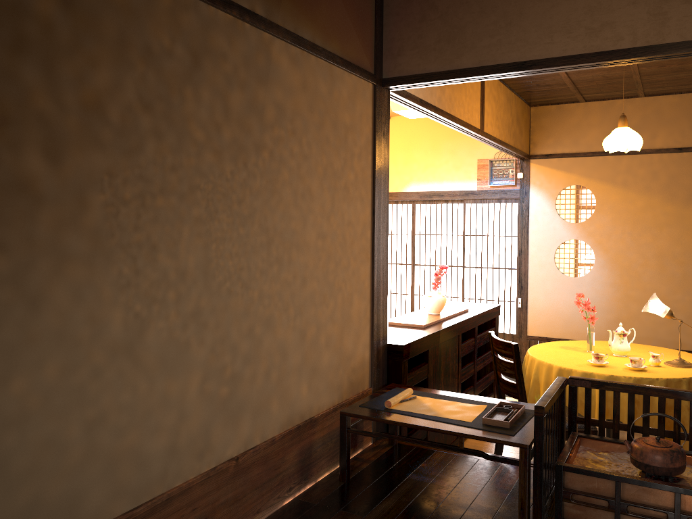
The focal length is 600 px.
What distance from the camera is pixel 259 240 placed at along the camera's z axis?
2.44 meters

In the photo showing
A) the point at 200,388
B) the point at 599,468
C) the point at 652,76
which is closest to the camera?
the point at 200,388

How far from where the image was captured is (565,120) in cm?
660

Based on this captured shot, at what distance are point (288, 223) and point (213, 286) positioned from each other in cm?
54

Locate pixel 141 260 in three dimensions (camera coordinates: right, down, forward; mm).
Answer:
(-648, 58, 1900)

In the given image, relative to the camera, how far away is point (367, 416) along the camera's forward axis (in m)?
2.77

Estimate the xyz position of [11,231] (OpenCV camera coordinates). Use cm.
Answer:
(-85, -3, 153)

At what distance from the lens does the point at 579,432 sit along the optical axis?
12.1 ft

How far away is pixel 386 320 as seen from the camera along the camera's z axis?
349 centimetres

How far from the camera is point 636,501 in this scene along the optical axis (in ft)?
7.25

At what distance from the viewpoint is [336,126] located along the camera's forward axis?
296 centimetres

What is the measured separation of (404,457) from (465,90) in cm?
288

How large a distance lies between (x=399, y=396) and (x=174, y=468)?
1256 millimetres

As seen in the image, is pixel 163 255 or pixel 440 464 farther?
pixel 440 464

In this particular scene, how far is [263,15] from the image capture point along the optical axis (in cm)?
243

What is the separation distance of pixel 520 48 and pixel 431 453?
2.16m

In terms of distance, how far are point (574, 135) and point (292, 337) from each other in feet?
16.5

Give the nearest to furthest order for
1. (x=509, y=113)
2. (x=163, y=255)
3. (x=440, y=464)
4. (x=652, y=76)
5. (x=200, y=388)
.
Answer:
(x=163, y=255) → (x=200, y=388) → (x=440, y=464) → (x=652, y=76) → (x=509, y=113)

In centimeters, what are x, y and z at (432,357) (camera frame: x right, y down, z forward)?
(57, 76, 394)

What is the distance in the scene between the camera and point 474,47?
3125 mm

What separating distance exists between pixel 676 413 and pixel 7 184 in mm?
2753

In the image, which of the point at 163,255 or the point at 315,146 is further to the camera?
the point at 315,146

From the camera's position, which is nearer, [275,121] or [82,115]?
[82,115]
